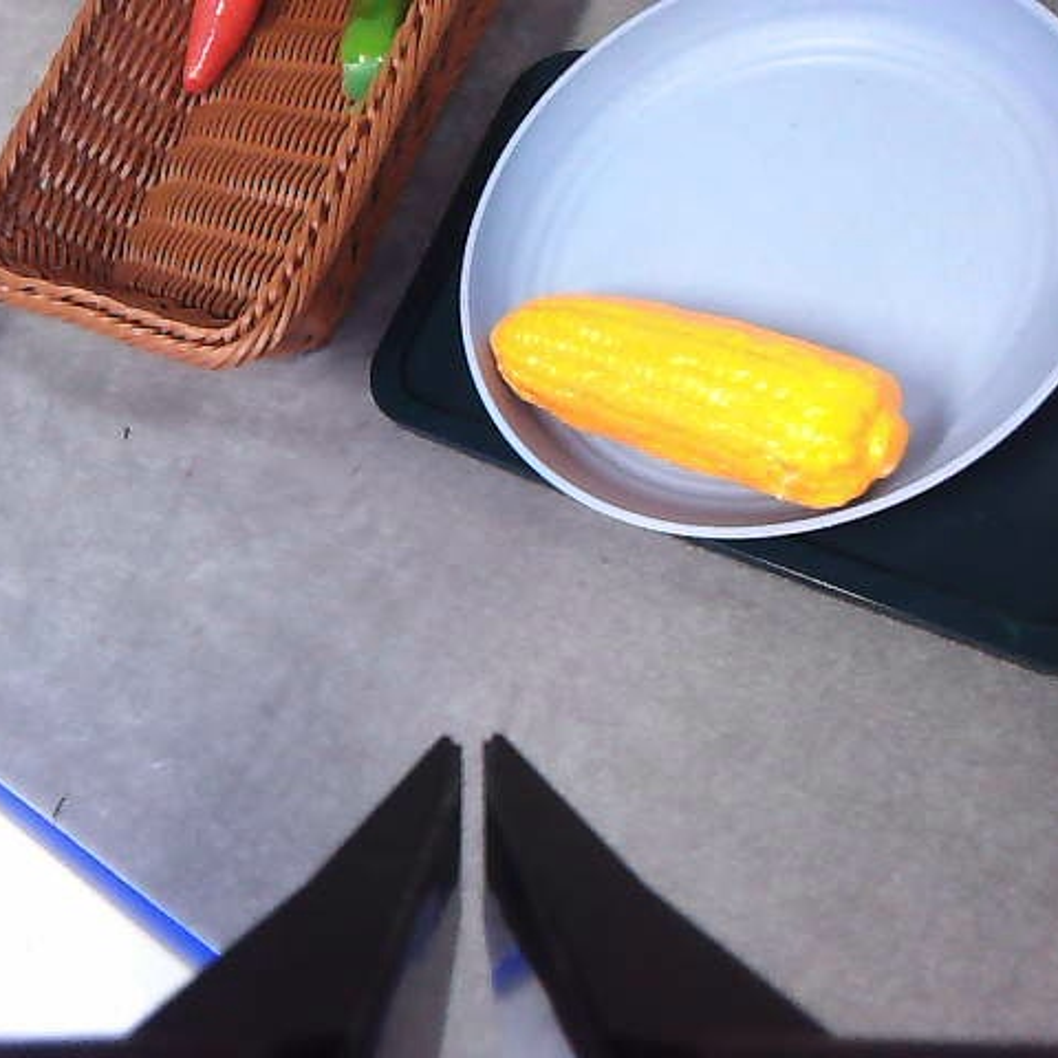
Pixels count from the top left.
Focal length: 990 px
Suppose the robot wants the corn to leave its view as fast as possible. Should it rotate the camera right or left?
Left
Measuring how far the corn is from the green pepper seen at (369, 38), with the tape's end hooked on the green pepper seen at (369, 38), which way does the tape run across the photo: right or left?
Right
